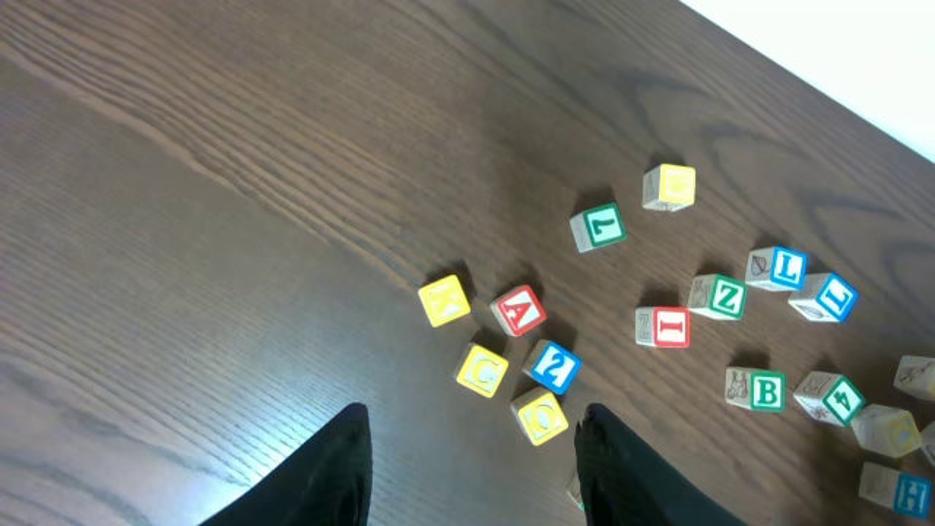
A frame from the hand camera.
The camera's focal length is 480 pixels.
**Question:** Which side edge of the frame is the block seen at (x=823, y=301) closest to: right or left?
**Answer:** right

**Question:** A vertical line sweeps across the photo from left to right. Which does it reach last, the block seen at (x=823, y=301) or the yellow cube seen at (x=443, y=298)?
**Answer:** the block

